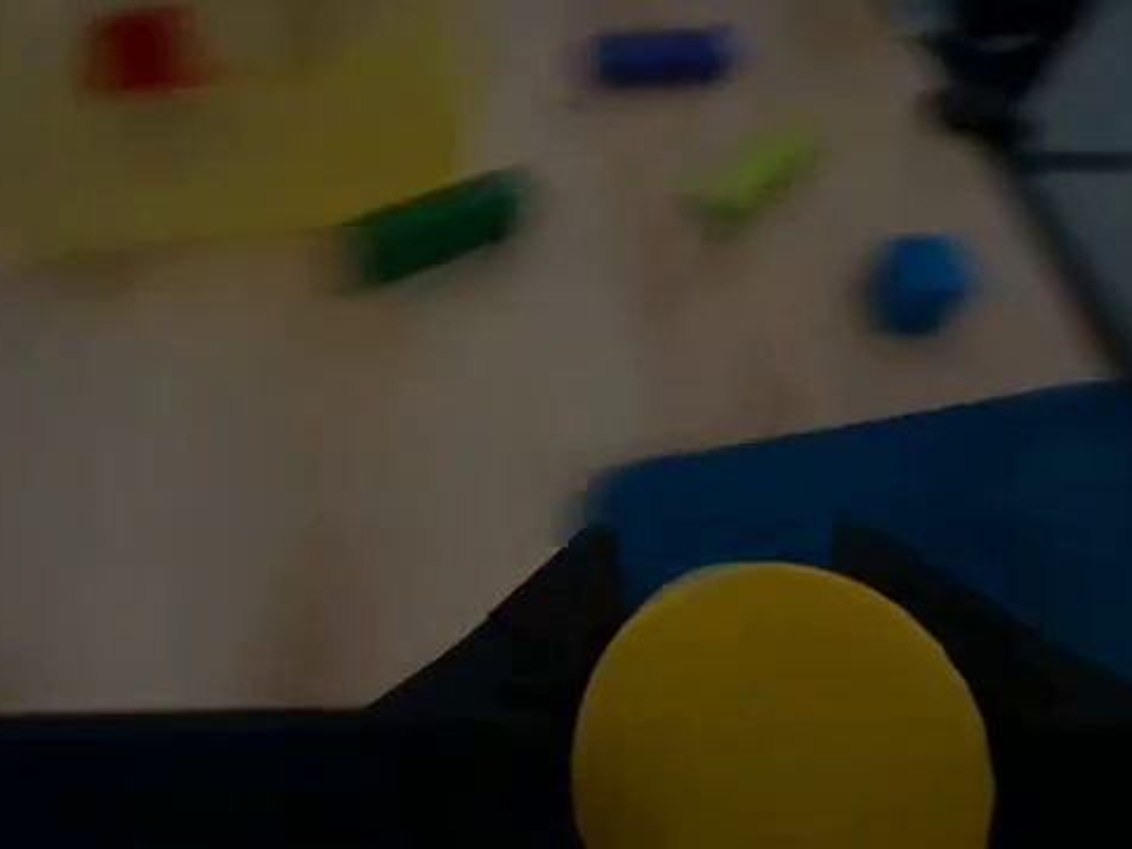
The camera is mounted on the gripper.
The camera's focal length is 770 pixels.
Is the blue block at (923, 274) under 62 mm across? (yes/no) Yes
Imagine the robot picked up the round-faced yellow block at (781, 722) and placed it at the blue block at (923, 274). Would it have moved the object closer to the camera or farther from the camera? Farther
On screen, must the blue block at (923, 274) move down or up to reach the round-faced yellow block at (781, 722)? Down
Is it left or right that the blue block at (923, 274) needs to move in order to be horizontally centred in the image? Left
